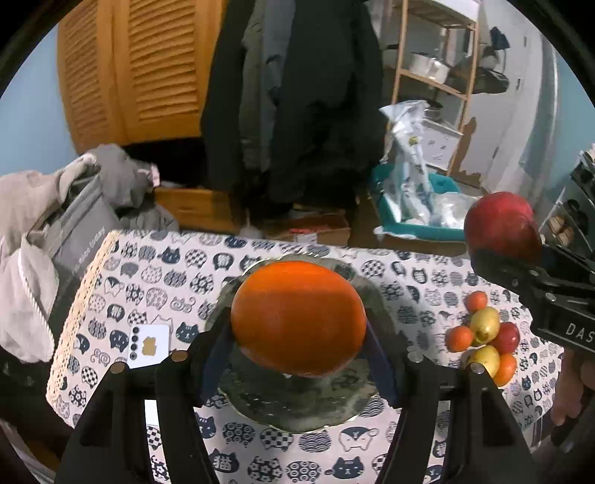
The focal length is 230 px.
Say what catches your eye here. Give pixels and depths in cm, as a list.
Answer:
- green plate [298, 413]: 24.1 cm
- cat-print tablecloth [156, 283]: 33.8 cm

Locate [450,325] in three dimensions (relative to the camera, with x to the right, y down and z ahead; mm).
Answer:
(275, 133, 322)

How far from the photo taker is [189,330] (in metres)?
0.31

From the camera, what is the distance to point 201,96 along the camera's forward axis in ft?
1.58

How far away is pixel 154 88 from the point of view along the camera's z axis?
0.45 metres

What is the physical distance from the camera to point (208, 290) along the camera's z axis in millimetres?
348

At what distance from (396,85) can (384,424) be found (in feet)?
2.75

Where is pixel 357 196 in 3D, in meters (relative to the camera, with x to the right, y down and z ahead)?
(0.203, -0.181, 0.723)

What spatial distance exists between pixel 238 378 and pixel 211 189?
660mm

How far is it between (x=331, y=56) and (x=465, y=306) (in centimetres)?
58.5

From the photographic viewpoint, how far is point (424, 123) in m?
0.58

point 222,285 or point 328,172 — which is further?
point 328,172

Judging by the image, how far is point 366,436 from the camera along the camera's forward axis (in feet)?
0.69

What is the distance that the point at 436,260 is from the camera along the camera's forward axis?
1.292 ft

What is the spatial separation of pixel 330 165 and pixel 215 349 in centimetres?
60.6

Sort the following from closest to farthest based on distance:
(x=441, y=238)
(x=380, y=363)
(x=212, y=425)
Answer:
1. (x=380, y=363)
2. (x=212, y=425)
3. (x=441, y=238)

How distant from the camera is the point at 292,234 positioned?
0.76 meters

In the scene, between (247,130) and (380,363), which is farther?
(247,130)
